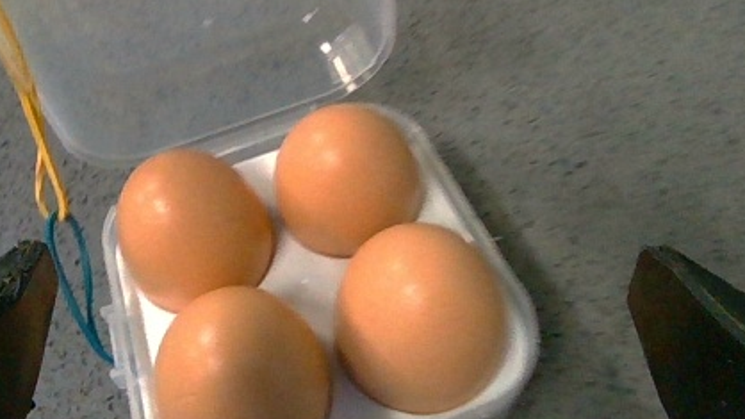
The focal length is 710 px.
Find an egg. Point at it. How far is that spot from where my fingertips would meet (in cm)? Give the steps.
Where the fingertips would meet: pixel (329, 264), depth ≈ 10.0 cm
Egg: pixel (421, 305), depth ≈ 15.6 cm
Ahead = object depth − fingertip depth = 15.6 − 10.0 = 5.6 cm
Right of the fingertips ≈ 2.5 cm
Down from the fingertips ≈ 2.2 cm
Distance = √(ahead² + right² + down²) = √(5.6² + 2.5² + 2.2²) = 6.5 cm
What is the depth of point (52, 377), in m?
0.22
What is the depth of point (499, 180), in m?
0.24
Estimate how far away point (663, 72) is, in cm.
26.4
